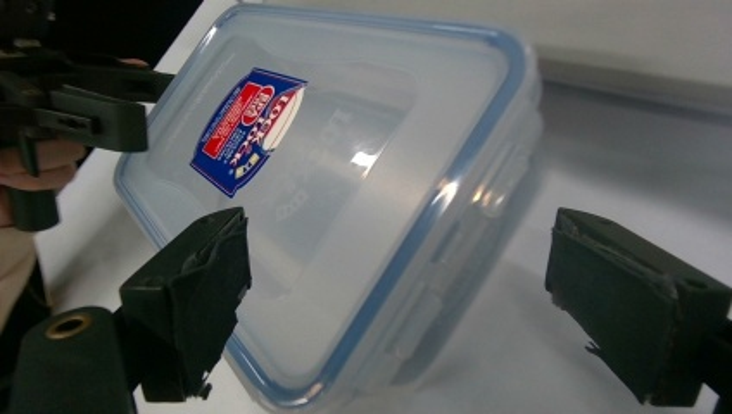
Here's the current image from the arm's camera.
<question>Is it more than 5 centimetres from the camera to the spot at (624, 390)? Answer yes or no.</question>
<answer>yes</answer>
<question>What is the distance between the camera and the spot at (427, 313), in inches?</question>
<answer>5.8 inches or so.</answer>
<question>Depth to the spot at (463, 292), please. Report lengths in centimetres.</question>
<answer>15.0 centimetres or so.</answer>
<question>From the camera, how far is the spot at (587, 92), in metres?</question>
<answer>About 0.153 metres from the camera.</answer>
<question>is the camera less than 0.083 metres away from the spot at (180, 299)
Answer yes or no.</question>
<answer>yes</answer>
